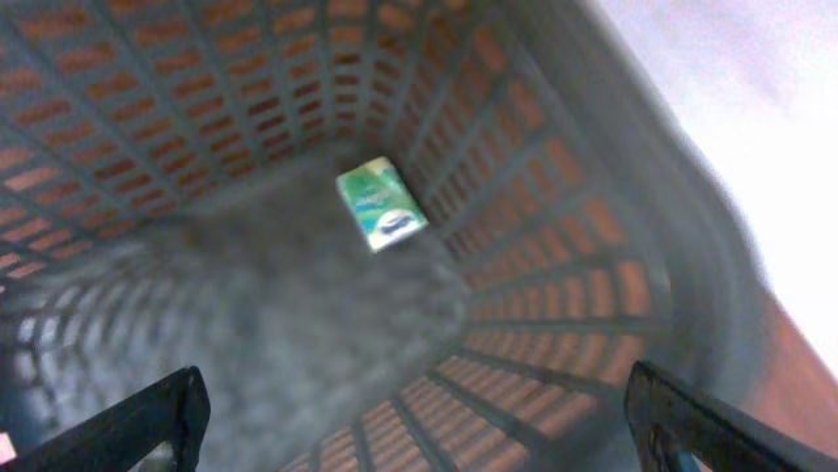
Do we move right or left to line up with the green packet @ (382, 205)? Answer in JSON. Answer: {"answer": "left"}
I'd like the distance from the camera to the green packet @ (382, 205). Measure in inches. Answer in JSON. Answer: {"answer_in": 15.1}
